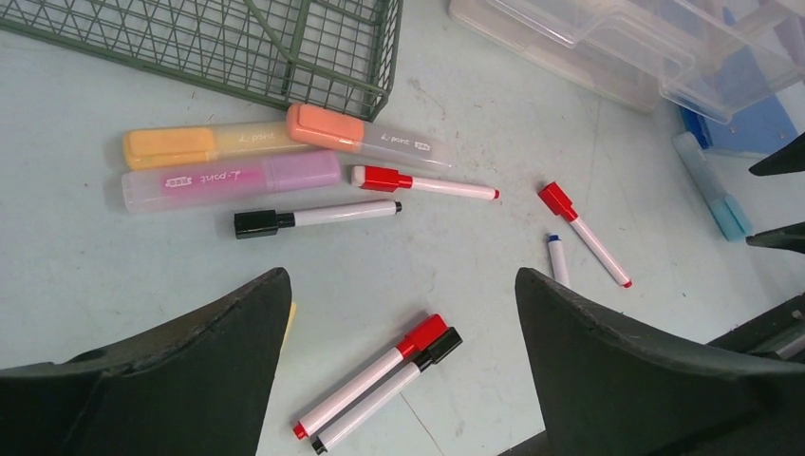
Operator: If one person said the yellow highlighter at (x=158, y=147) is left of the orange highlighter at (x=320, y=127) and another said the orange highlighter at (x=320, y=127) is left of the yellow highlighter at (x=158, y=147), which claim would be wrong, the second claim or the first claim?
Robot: The second claim.
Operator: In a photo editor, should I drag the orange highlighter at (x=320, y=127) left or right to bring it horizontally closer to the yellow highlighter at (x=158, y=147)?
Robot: Left.
